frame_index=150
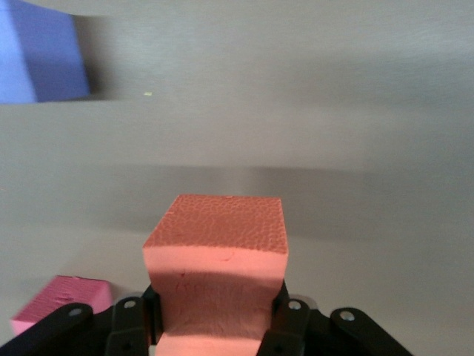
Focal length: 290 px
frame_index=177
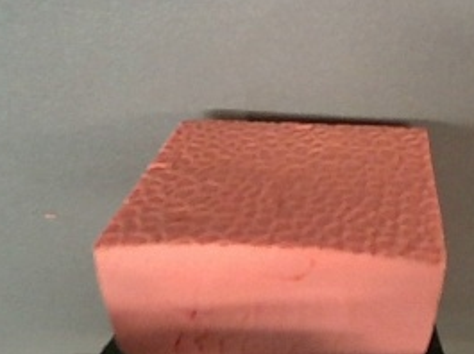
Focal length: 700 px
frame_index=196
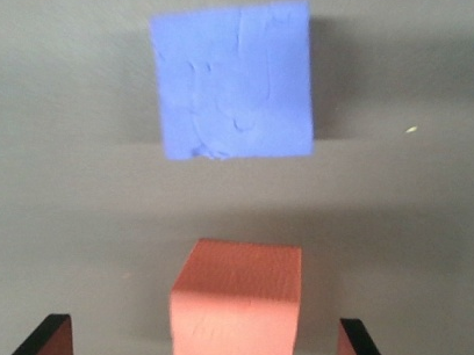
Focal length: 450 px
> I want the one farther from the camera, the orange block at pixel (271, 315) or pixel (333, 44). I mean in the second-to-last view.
pixel (333, 44)
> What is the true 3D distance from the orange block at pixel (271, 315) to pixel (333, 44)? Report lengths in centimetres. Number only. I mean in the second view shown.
7.1
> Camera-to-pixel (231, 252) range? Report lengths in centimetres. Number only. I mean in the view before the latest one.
12.1
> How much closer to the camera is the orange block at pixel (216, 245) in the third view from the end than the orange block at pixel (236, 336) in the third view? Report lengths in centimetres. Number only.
9.2
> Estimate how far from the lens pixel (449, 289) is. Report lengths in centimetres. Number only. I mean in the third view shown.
25.2
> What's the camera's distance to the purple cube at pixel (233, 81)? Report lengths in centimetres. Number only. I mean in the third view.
17.9
